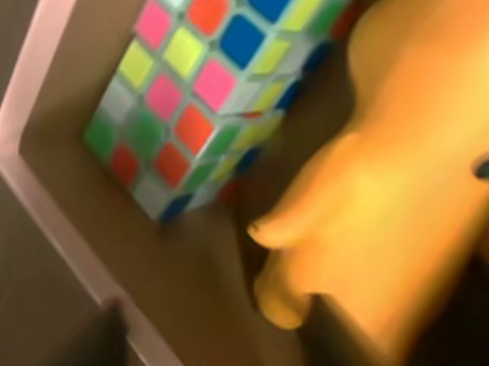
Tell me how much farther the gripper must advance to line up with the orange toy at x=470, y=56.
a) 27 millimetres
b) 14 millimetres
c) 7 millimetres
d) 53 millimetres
d
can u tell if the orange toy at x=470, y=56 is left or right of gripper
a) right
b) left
a
